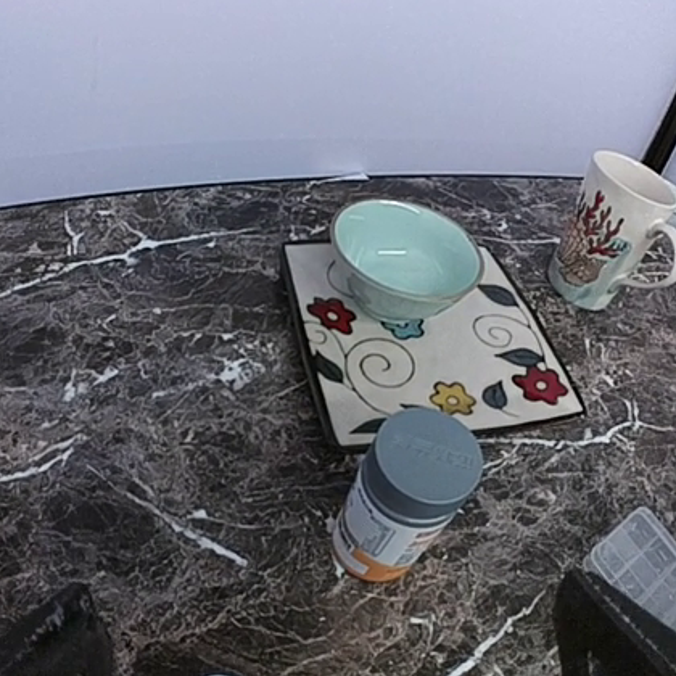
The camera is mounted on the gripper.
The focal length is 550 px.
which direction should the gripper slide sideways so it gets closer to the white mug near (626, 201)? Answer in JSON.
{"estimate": "right"}
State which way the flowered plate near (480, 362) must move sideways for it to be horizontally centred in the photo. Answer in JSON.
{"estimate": "left"}
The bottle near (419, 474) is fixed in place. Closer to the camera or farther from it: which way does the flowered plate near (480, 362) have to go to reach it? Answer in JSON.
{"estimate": "closer"}
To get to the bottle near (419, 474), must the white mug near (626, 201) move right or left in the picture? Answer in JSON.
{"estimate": "left"}
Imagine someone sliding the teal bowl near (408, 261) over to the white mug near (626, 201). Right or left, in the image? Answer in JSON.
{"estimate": "right"}
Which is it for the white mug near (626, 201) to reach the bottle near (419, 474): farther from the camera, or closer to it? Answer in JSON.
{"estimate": "closer"}
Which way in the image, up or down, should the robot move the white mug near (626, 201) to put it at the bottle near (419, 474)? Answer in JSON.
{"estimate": "down"}
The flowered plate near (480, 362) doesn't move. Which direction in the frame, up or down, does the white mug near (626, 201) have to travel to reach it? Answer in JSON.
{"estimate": "down"}
